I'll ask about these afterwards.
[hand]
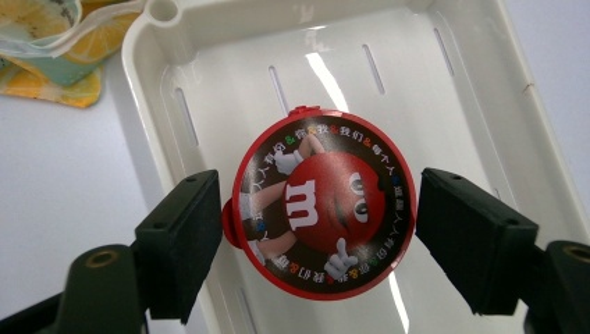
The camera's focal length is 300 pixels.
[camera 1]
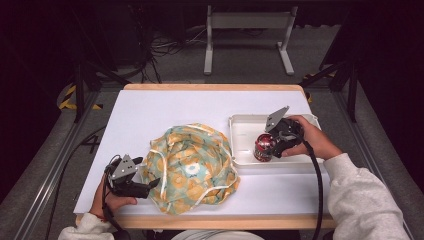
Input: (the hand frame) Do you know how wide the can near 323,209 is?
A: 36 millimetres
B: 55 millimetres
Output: B
